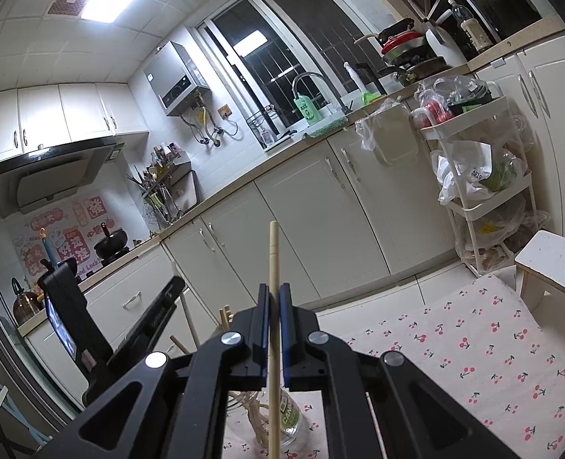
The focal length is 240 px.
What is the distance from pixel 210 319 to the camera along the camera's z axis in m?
1.454

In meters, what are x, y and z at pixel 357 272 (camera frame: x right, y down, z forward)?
(0.353, 0.198, 1.078)

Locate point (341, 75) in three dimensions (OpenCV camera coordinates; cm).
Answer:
(39.8, -102.3, 131.9)

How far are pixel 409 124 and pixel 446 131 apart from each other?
0.164 metres

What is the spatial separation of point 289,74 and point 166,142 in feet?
3.634

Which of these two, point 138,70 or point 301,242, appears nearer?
point 301,242

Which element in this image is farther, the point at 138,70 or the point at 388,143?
the point at 138,70

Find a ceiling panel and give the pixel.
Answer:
(107,0)

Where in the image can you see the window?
(293,50)

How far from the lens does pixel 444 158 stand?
2.089ft

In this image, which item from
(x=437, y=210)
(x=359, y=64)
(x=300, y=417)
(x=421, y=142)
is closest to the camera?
(x=300, y=417)

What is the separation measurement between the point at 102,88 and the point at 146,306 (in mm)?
1858

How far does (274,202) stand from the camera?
1071mm

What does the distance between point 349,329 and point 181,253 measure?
1.025 m

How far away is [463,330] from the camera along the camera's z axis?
0.720ft

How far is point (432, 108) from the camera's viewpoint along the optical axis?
0.567 metres

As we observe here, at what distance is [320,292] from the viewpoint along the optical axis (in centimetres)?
117.6

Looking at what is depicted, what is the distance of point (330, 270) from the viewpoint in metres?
1.113

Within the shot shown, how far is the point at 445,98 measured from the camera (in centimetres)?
55.6
